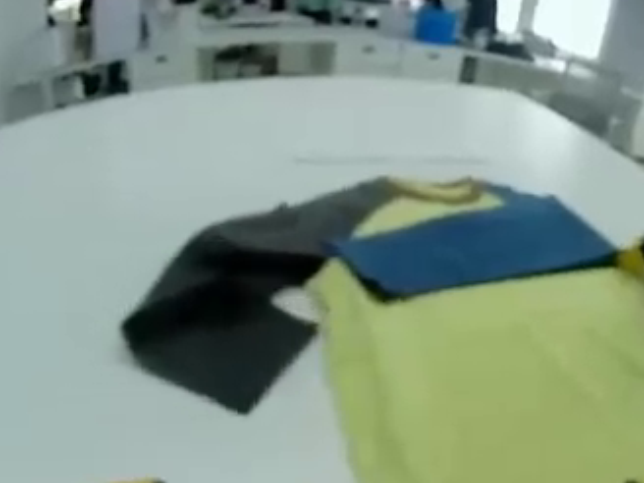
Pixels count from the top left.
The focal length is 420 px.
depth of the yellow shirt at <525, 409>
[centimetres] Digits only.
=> 22.6
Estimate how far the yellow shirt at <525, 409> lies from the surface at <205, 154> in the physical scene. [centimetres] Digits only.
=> 51.6
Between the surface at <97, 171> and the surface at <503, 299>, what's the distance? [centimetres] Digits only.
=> 55.7
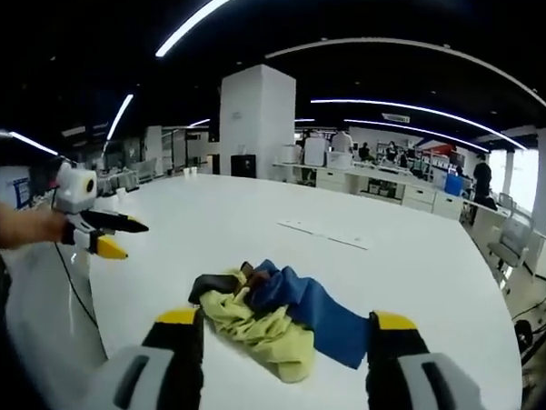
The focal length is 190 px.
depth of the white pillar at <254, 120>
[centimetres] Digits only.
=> 267.2
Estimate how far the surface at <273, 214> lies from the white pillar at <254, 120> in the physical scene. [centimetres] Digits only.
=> 237.9
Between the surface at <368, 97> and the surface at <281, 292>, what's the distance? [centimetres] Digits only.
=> 485.2
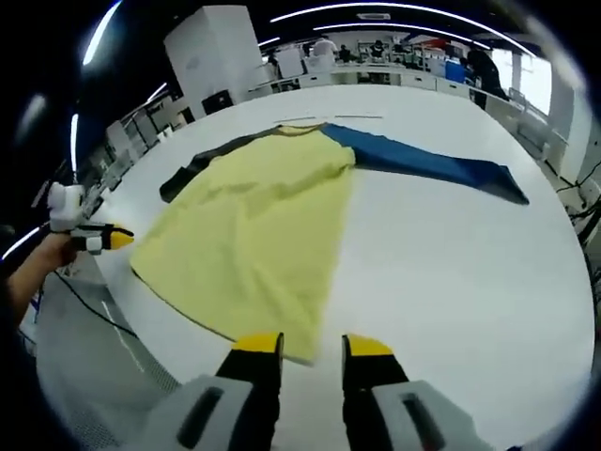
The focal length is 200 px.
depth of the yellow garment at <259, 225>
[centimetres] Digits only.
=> 22.8
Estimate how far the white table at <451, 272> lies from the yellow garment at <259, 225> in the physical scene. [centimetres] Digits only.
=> 21.1
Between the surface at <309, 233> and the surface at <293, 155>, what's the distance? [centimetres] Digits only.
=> 17.9
